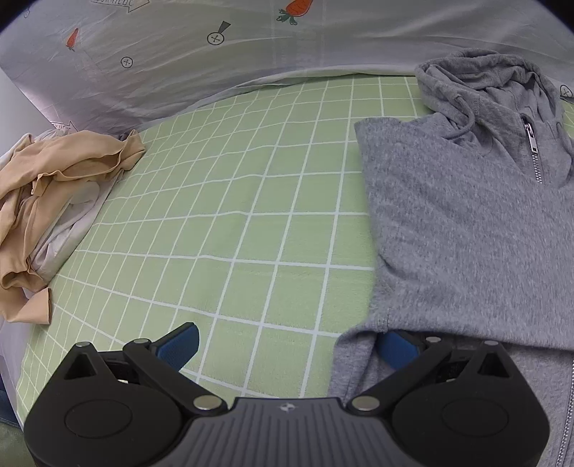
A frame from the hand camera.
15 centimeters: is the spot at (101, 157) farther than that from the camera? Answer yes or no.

Yes

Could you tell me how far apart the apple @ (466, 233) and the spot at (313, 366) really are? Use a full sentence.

This photo doesn't show any apple.

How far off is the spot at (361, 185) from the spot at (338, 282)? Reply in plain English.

Straight-line distance, the spot at (338, 282) to the spot at (361, 185): 9.1 centimeters.

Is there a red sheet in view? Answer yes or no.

No

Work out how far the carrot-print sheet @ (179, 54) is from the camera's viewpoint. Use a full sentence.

The carrot-print sheet @ (179, 54) is at a depth of 33.4 centimeters.

